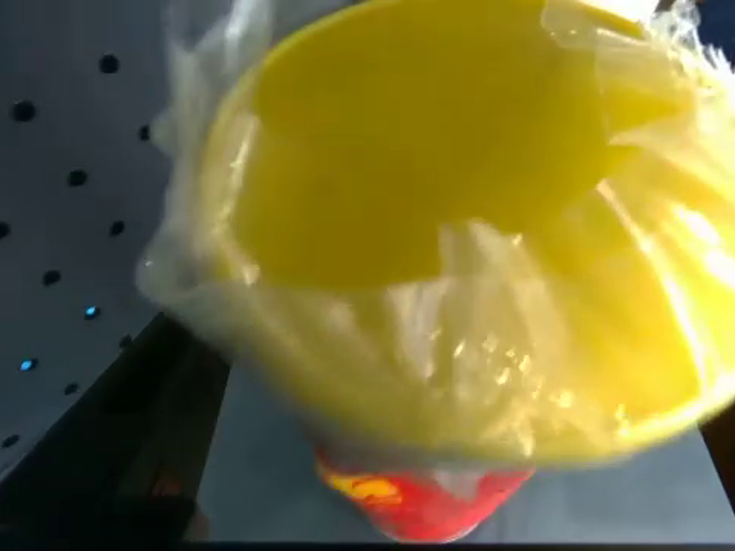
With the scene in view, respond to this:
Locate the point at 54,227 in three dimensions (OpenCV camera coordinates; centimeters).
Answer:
(-9.5, -1.5, 16.3)

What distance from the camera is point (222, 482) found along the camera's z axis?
0.235 m

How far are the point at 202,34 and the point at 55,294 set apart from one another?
0.098 m

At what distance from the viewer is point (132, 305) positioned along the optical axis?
0.205 meters

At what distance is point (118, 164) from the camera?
0.168 metres

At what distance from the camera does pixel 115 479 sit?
7.0cm

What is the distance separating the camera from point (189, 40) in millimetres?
164

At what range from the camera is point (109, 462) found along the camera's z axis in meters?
0.073

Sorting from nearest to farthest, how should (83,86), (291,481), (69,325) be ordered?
(83,86) < (69,325) < (291,481)

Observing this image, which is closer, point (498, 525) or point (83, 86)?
point (83, 86)

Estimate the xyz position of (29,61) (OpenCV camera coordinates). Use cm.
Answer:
(-8.4, -5.3, 13.4)

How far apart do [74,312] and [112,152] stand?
60 mm

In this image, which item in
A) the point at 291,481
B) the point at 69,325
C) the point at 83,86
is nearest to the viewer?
the point at 83,86

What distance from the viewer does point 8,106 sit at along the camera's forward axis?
0.136 metres

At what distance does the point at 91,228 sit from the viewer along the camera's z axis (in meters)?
0.173

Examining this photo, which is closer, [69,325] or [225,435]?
[69,325]

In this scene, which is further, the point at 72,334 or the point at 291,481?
the point at 291,481

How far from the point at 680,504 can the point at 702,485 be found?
14 millimetres

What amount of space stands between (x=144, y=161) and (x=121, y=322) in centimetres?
6.7

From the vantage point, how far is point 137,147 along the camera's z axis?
170 mm

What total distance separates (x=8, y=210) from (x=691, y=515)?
0.904 ft

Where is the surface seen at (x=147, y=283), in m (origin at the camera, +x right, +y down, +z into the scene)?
(-0.085, 0.004, 0.205)
